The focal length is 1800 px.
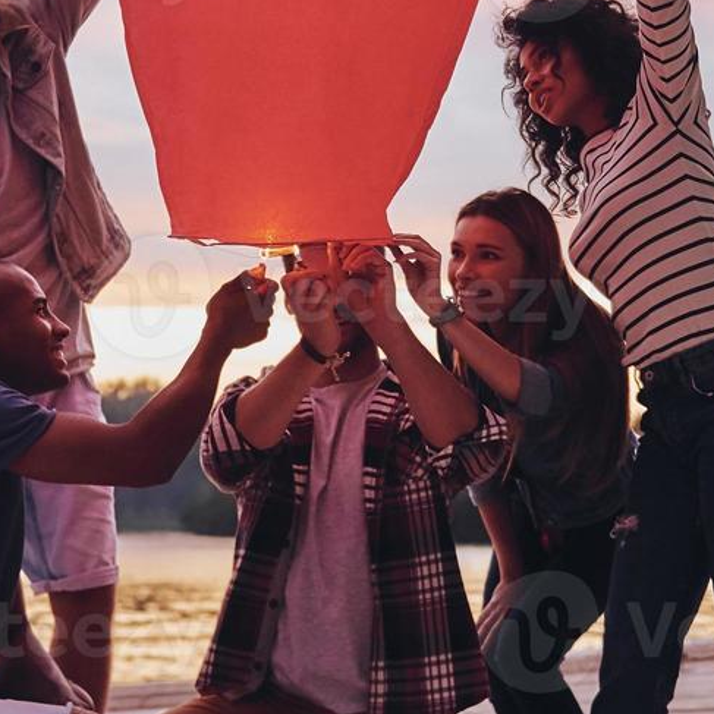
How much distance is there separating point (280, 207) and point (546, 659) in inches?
36.2

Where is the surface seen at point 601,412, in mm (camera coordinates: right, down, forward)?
(346, 79, 2574)

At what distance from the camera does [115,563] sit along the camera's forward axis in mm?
2720

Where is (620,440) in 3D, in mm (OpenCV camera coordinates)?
(378, 120, 2609)

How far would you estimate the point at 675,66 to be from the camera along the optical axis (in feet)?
7.65

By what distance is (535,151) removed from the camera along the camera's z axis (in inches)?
105

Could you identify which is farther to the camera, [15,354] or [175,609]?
[175,609]

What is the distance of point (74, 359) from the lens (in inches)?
104

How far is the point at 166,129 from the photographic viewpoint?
2115 mm

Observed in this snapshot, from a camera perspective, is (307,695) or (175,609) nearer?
(307,695)

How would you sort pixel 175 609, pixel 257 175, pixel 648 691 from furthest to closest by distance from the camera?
pixel 175 609, pixel 648 691, pixel 257 175

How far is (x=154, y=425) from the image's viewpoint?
83.5 inches

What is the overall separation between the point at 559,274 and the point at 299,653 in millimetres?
661

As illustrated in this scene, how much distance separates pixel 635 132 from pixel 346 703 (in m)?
0.85

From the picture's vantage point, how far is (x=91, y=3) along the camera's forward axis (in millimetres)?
2788

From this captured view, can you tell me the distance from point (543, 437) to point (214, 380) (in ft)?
1.92

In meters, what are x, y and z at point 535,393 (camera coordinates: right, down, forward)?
(0.24, 0.05, 2.44)

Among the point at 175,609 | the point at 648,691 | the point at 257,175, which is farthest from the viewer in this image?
the point at 175,609

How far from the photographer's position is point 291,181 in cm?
204

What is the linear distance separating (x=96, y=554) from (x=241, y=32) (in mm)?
969

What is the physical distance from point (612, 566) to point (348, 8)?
0.92 m

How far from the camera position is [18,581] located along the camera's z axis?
7.66 ft
